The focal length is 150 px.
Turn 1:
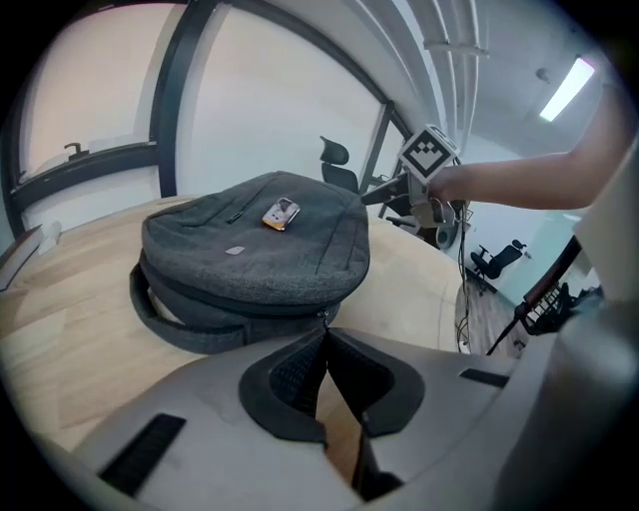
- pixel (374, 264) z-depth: 279 mm
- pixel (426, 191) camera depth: 184 mm
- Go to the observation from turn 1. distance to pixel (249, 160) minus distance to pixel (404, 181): 499 mm
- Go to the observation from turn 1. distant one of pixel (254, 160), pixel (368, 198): pixel (254, 160)
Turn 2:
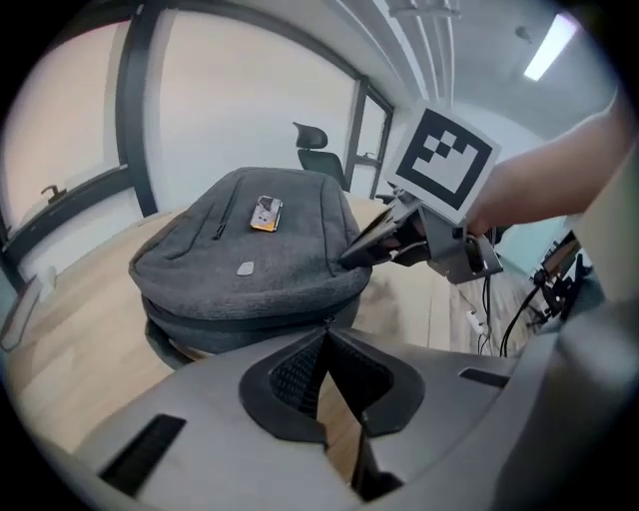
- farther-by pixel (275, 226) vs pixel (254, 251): 44 mm
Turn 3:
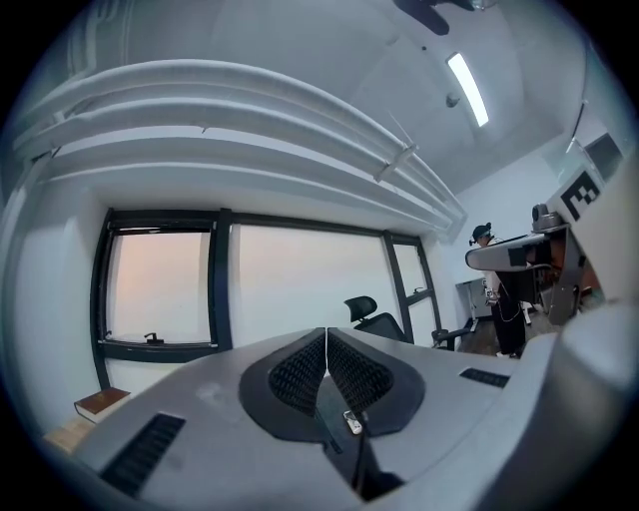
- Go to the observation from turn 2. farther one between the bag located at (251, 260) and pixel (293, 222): pixel (293, 222)
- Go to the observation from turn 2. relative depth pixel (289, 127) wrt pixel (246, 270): 638 mm
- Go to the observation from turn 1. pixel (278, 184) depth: 311 mm
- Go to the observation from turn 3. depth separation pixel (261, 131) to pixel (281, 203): 340 mm
